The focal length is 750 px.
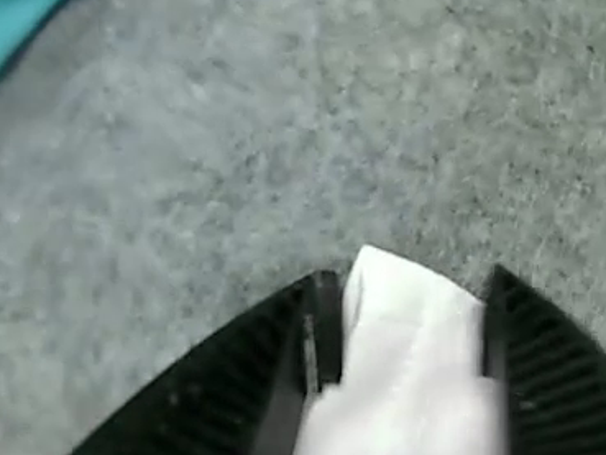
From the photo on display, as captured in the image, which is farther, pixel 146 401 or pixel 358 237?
pixel 358 237

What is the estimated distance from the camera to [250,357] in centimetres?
10.7

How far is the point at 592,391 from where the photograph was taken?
9.6cm

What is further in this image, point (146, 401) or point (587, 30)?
point (587, 30)

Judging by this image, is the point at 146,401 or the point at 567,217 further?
the point at 567,217

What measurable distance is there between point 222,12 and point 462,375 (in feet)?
0.224

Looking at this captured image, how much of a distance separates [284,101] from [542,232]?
0.050 m

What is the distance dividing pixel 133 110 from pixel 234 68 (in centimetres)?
1.7

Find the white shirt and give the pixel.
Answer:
[413,414]

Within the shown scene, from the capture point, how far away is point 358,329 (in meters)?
0.118

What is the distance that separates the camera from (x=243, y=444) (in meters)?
0.093

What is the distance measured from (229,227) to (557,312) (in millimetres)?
52

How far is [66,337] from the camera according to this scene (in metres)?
0.113

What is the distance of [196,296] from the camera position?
0.116 m

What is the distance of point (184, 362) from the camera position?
0.346 ft

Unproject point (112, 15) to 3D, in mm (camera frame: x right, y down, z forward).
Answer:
(-29, -32, 114)

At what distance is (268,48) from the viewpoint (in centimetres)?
11.8

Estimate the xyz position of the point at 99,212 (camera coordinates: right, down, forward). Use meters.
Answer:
(-0.030, -0.002, 0.114)
